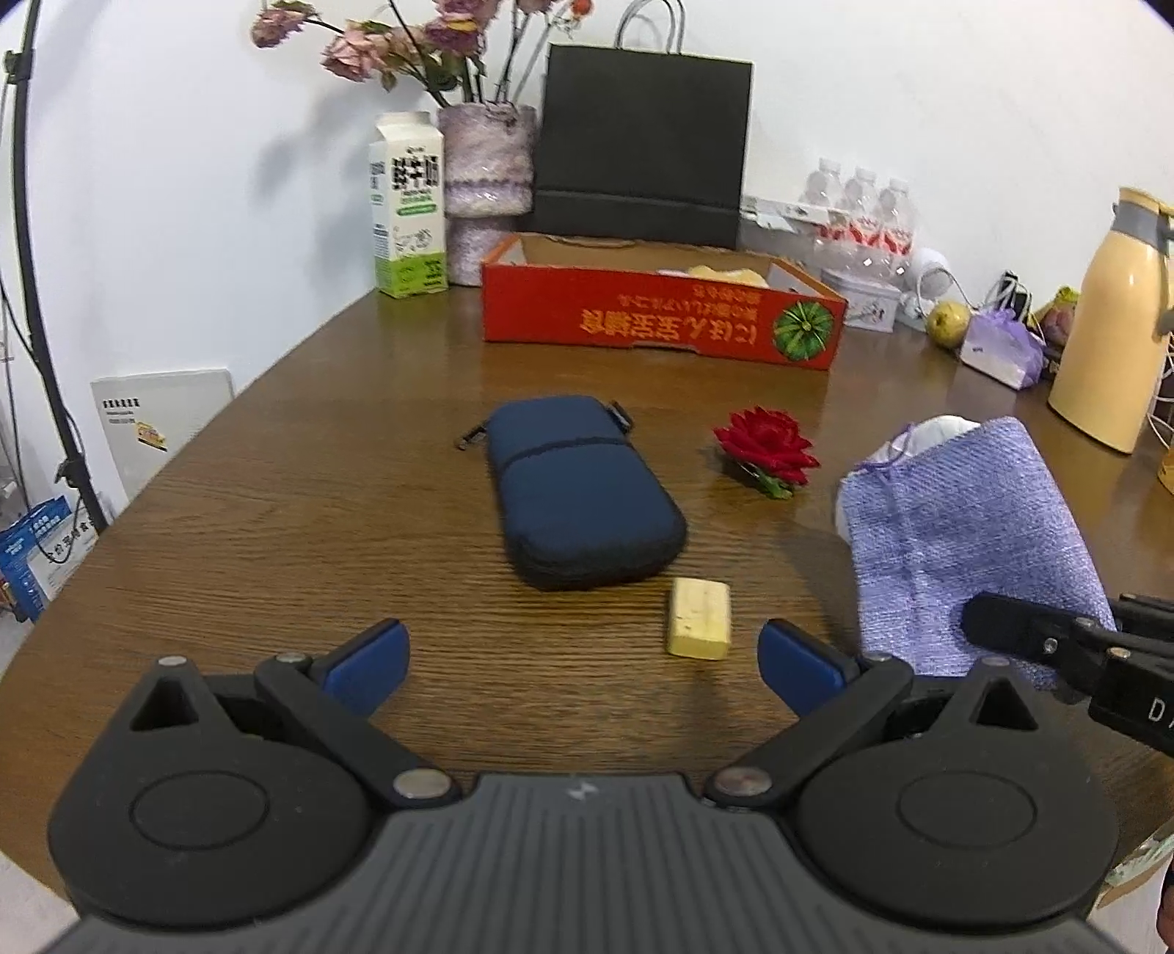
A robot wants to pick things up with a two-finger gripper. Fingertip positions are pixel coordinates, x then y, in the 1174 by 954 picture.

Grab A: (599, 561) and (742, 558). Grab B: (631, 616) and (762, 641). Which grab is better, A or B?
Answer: B

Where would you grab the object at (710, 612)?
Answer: [[640, 620], [751, 630]]

